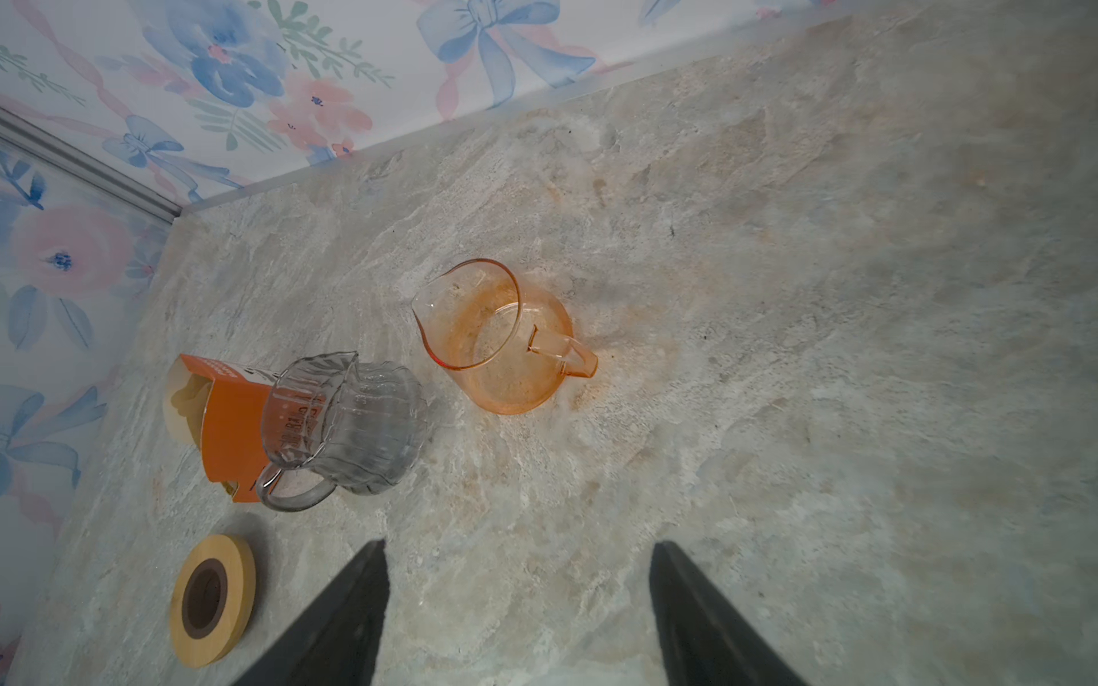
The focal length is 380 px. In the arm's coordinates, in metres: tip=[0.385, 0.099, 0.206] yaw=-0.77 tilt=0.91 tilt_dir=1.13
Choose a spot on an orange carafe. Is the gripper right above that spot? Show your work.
Orange carafe: at (493, 324)
Where the gripper would land: (624, 524)
Offset right in the picture ≈ -0.099 m
Offset up in the picture ≈ 0.154 m
Picture right, in the arm's axes = (cos(yaw), sin(yaw)) = (cos(-0.77), sin(-0.77)) = (0.718, -0.696)
Picture up, in the arm's axes = (-sin(yaw), cos(yaw)) = (0.696, 0.718)
Move = offset right × picture right + offset up × picture up = -0.099 × (0.718, -0.696) + 0.154 × (0.696, 0.718) = (0.036, 0.179) m
Goal = tip + move = (0.385, 0.099) + (0.036, 0.179) = (0.421, 0.278) m
Distance to move = √(0.036² + 0.179²) = 0.183 m
Lined up (within 0.02 m)? 0.183 ≥ 0.02, so no
